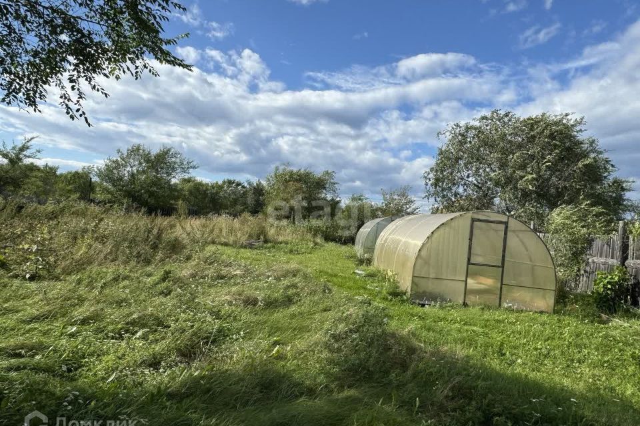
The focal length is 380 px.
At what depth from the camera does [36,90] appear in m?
4.31

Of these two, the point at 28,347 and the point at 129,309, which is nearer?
the point at 28,347

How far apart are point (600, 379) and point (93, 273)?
25.4 feet

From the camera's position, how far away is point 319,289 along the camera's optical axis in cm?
720

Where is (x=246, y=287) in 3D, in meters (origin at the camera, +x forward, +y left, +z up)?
(6.70, 1.29, -1.30)

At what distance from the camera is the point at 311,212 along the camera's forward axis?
1195 inches

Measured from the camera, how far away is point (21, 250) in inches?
279

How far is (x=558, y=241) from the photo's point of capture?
34.1 feet

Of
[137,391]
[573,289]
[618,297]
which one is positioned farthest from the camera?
[573,289]

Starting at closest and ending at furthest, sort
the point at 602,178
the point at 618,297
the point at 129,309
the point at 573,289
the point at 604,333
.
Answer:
the point at 129,309
the point at 604,333
the point at 618,297
the point at 573,289
the point at 602,178

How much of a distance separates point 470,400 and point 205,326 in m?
2.92

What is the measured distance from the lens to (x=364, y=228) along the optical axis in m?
20.4

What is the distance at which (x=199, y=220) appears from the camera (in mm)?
19125

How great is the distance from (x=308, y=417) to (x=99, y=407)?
1.48 metres

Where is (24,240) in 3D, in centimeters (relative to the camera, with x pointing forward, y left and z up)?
(748, 580, -54)

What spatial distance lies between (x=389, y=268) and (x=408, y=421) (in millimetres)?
8929

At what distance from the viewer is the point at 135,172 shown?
30.0 meters

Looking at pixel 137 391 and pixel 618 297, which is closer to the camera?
pixel 137 391

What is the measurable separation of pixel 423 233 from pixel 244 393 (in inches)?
285

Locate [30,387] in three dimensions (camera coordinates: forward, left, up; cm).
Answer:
(274, 208, -126)

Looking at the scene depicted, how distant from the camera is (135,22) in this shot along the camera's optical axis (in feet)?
14.5

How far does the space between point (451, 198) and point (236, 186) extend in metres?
26.6

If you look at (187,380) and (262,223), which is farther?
(262,223)
